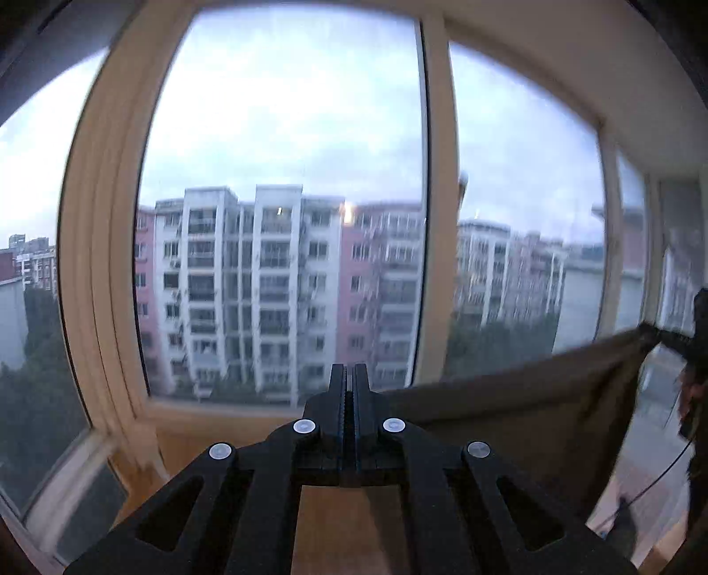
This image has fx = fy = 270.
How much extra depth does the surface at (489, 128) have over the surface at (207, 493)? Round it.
45 centimetres
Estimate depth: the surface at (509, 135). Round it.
50 centimetres
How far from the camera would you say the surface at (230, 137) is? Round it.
38 centimetres
